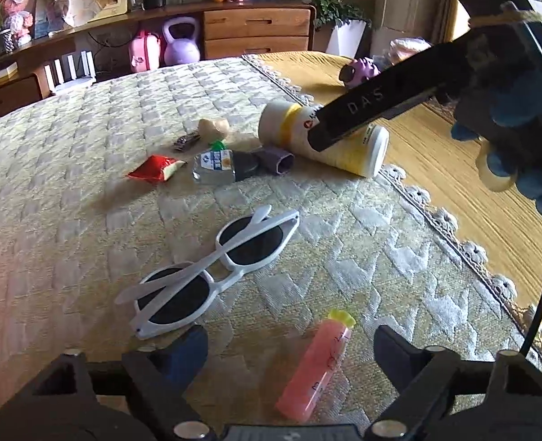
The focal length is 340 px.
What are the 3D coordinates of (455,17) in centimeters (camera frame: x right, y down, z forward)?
(84.0, -98.4, 120.2)

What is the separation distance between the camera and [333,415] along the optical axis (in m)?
0.138

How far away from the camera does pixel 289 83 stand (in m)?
0.450

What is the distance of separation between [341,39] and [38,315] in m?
1.729

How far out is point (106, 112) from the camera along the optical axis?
1.270 ft

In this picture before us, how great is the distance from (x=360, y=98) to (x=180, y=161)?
167 mm

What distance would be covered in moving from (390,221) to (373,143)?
0.202ft

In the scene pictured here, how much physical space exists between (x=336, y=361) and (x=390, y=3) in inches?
72.62

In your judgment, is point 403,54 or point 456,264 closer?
point 456,264

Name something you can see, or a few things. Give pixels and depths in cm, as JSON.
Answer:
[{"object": "yellow cap", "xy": [341, 318], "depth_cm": 16.5}]

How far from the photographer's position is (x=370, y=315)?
0.180 m

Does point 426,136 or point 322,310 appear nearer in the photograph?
point 322,310

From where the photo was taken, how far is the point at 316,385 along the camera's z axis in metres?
0.138

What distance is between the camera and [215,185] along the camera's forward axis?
0.877ft

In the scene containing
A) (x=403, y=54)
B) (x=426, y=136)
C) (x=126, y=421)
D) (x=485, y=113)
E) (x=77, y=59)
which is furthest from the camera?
(x=77, y=59)

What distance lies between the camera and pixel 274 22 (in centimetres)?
140.3

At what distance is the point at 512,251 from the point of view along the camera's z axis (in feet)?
0.717

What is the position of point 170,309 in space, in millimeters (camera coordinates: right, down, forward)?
(-55, 47, 174)
